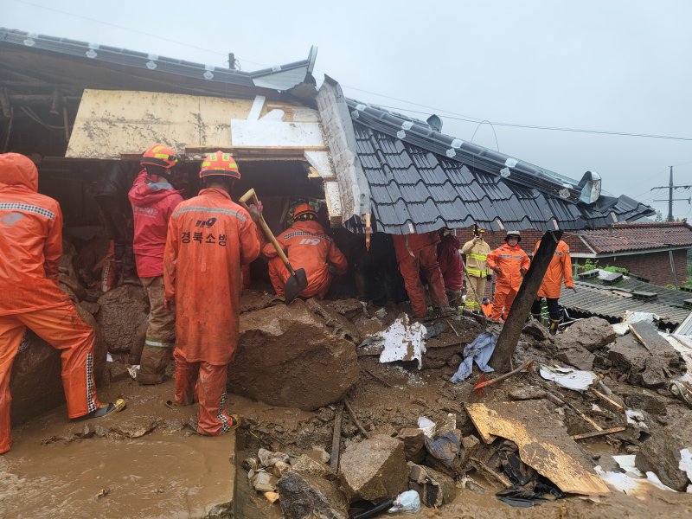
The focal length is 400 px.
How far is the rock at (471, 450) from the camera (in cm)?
382.0
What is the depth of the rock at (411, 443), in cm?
368.8
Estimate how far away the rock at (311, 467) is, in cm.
313.3
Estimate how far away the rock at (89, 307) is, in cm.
451.2
